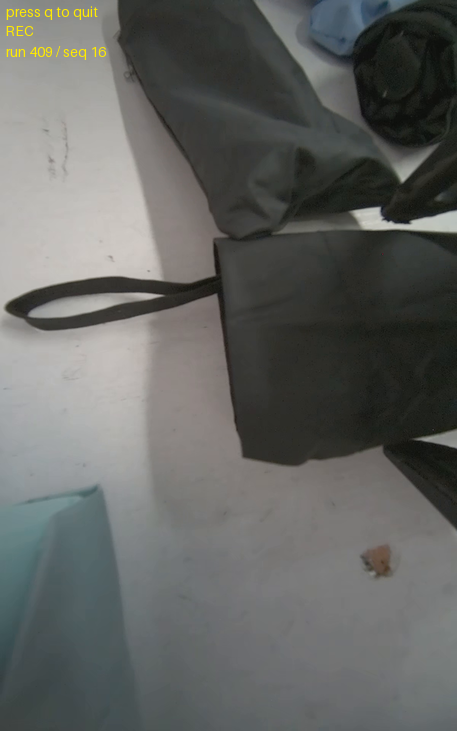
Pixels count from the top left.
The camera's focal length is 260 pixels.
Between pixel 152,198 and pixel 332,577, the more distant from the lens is pixel 152,198.
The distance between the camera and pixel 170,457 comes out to 90 mm.
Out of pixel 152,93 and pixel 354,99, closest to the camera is pixel 152,93.
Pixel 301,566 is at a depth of 86 mm.
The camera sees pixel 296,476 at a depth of 93 mm.
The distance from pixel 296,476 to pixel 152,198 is 129 mm.
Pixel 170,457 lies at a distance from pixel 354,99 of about 207 mm.
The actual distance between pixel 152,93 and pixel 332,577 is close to 208 mm.
